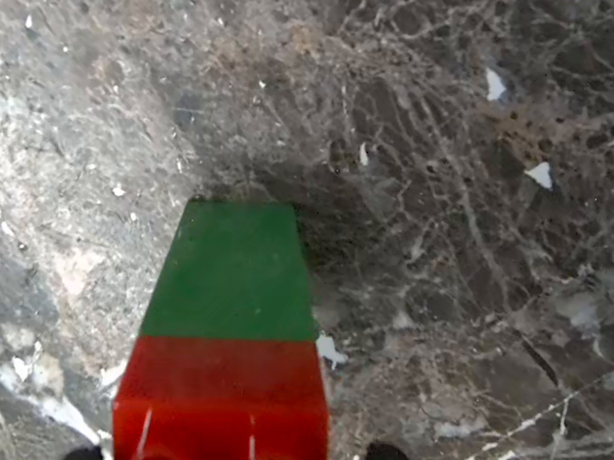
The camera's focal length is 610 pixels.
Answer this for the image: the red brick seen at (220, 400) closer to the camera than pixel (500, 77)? Yes
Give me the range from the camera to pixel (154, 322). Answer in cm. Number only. 11.2
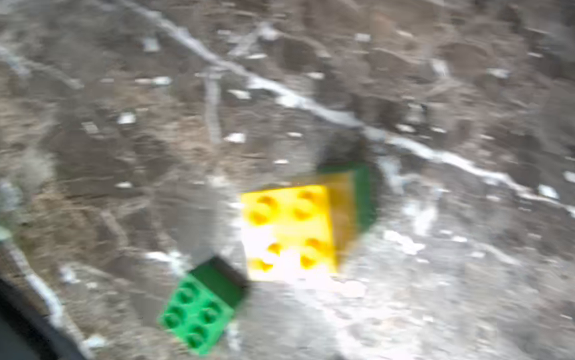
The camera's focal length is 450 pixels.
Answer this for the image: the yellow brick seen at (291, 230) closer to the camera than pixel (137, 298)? Yes
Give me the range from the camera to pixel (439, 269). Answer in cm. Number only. 22.5
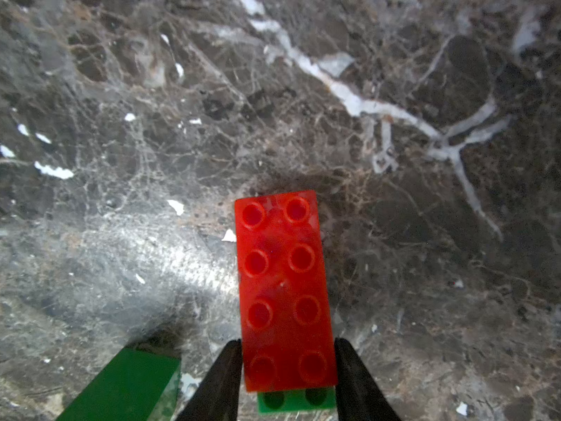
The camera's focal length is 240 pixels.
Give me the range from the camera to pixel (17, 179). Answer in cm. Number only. 11.2
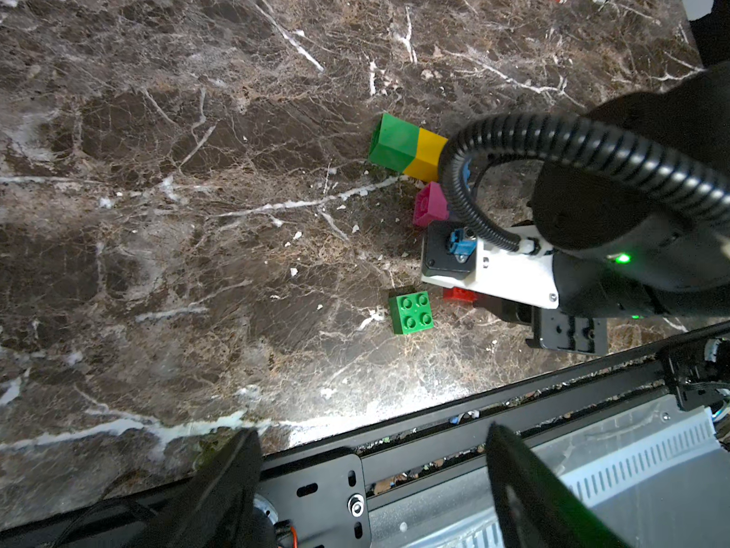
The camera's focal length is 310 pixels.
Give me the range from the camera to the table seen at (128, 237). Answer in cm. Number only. 23.5
